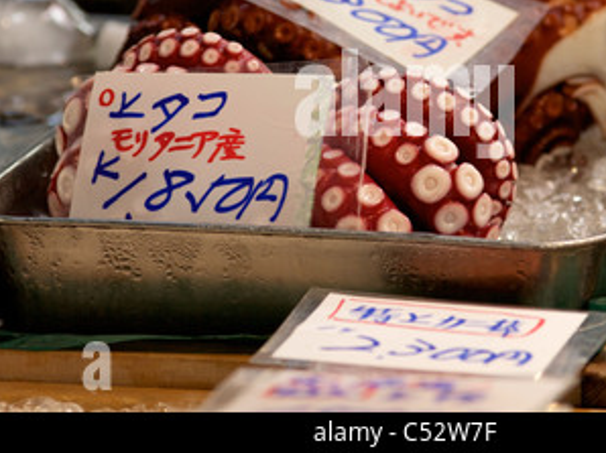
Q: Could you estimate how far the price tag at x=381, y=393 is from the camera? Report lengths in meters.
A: ~1.115m
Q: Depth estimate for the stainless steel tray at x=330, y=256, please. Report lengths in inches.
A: ~48.6in
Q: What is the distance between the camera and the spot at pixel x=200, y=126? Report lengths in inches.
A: ~51.6in
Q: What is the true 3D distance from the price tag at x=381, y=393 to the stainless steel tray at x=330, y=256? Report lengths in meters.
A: ~0.136m
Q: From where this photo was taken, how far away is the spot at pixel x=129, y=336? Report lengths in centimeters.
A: ~128.1cm
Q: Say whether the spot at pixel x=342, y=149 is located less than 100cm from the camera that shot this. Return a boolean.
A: false
